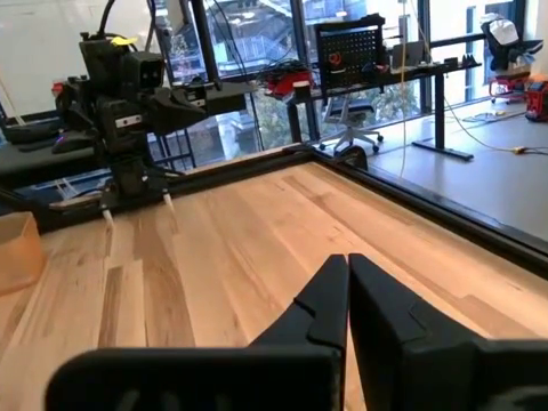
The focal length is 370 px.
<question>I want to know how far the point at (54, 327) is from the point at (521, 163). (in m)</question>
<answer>3.33 m</answer>
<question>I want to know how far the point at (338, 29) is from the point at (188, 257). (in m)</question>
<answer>2.17 m</answer>
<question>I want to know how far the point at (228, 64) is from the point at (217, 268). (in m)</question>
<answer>3.25 m</answer>
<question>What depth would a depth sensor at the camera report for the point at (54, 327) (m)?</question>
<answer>0.42 m</answer>
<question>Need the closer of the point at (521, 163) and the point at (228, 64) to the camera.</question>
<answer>The point at (521, 163)</answer>
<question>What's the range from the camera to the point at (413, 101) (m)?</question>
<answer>4.12 m</answer>
